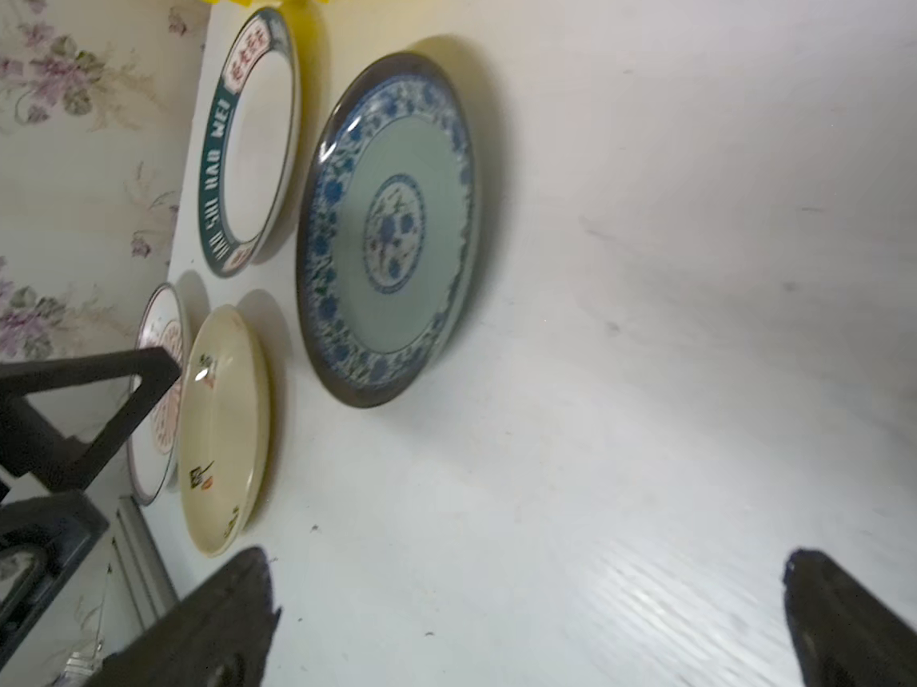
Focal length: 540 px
To tow the cream plate at [223, 432] toward the nearer side edge of the picture, do you pull it left? yes
A puck slides from the cream plate at [223, 432] horizontally toward the right border of the image. Will it go over the image's central vertical line? yes
